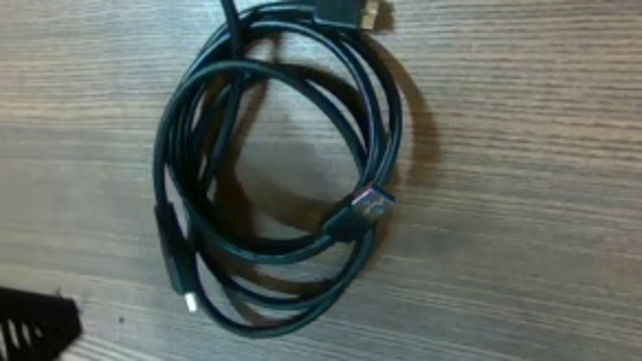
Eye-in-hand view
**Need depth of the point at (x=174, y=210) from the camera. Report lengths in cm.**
It's 36.1 cm away.

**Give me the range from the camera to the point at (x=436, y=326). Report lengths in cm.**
30.3 cm or so.

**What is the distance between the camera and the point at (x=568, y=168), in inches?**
10.5 in or so.

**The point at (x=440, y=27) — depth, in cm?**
Roughly 28.2 cm from the viewpoint.

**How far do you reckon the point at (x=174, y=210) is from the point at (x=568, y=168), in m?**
Around 0.192 m.

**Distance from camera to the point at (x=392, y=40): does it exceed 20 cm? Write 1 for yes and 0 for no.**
1

